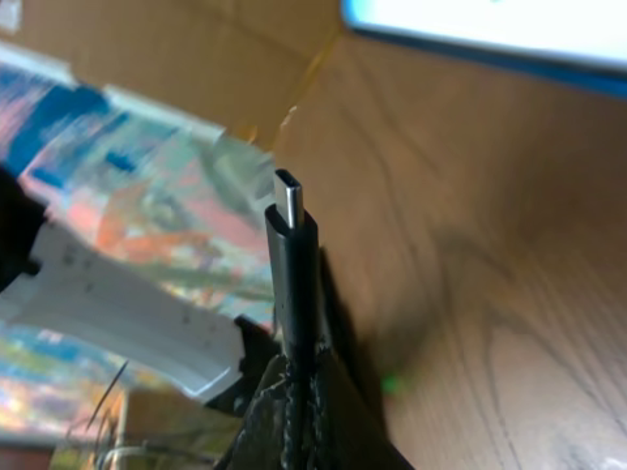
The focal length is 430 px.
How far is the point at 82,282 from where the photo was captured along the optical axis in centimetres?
28.3

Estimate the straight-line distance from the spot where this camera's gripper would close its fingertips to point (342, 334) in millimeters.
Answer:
420

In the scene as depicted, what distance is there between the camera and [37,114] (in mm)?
776

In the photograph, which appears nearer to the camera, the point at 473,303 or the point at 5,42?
the point at 473,303

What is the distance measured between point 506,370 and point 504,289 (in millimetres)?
63

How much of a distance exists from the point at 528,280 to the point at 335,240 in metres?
0.288

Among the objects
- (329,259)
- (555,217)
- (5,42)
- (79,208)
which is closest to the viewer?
(555,217)

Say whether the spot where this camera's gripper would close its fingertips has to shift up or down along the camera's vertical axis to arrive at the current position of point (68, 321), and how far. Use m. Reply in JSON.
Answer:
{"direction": "down", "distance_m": 0.024}

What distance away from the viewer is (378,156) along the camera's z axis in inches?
21.67

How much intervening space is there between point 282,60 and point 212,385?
60.9 centimetres

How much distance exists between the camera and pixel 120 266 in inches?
12.37

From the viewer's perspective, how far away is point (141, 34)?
2.291 feet

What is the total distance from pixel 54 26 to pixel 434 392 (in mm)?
775

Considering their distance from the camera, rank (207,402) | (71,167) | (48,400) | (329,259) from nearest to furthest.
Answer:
(207,402) < (329,259) < (71,167) < (48,400)

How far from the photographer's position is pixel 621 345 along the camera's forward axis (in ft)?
0.901

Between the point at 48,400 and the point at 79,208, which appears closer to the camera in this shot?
the point at 79,208

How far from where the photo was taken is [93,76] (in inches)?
28.87

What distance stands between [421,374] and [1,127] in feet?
2.847

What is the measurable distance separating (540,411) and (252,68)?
0.687 m

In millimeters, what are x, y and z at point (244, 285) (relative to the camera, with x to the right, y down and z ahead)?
(-196, 143, 1203)

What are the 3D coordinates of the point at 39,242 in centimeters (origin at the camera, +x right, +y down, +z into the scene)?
(-17.9, 0.5, 26.7)

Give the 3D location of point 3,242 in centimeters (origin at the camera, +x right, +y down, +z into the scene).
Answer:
(-18.8, 0.4, 24.6)

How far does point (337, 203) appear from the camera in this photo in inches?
23.90

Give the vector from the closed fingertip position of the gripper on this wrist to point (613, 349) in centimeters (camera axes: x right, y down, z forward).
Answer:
(19.5, 3.8, 18.3)

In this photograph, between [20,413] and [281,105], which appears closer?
[281,105]

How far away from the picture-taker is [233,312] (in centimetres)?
127.9

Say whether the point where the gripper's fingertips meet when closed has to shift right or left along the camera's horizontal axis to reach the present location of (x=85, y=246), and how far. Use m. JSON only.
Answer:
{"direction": "left", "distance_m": 0.160}
